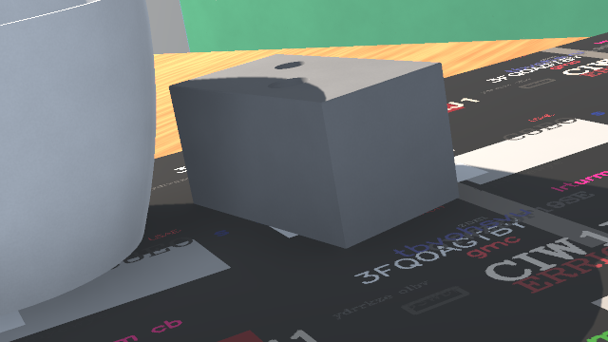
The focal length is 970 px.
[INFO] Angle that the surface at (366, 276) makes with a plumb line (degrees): 90 degrees
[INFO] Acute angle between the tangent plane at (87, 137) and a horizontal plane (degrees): 78 degrees
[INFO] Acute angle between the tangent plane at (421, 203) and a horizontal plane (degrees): 90 degrees
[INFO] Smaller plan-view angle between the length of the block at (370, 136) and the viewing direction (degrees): 35 degrees
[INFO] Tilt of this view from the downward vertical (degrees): 74 degrees
